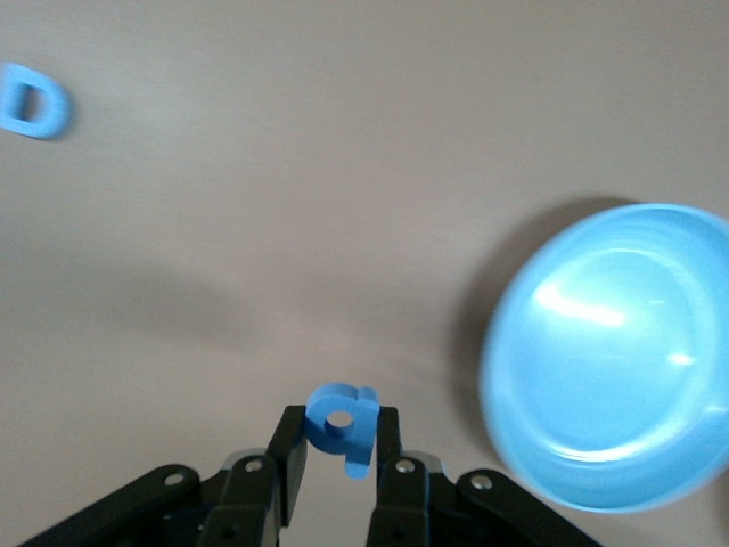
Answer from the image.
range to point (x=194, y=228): 242 mm
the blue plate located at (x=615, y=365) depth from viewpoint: 289 mm
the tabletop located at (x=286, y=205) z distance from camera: 248 mm
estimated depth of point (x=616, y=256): 275 mm
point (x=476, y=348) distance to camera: 279 mm
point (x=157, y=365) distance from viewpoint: 251 mm
